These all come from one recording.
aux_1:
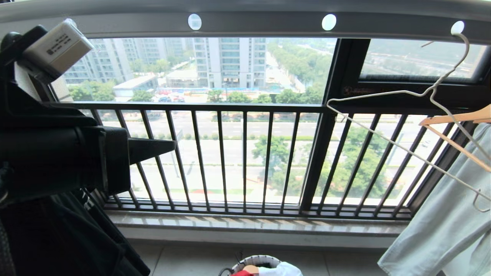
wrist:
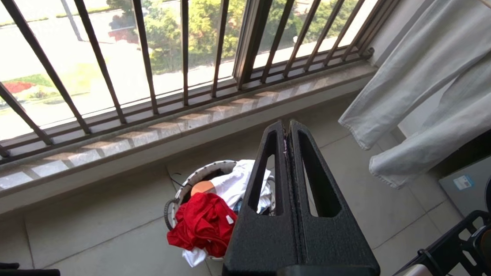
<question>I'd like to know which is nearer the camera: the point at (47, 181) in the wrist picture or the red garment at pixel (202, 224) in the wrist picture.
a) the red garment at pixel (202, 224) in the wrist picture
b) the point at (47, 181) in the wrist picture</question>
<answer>a)</answer>
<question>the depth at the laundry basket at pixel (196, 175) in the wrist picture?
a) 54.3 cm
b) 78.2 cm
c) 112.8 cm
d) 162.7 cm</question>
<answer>c)</answer>
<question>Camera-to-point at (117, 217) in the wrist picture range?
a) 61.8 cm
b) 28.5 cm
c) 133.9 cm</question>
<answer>c)</answer>
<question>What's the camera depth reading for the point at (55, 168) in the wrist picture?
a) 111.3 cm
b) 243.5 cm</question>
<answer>a)</answer>
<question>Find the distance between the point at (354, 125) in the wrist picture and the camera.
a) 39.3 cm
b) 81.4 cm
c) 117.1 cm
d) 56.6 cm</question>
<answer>c)</answer>
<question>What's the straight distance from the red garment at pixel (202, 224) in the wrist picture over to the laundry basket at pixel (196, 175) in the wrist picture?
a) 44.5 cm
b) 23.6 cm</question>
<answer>b)</answer>
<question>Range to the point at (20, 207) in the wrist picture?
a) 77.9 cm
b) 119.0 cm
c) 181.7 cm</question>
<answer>b)</answer>
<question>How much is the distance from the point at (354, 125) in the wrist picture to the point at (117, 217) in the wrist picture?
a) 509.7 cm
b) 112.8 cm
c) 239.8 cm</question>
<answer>b)</answer>
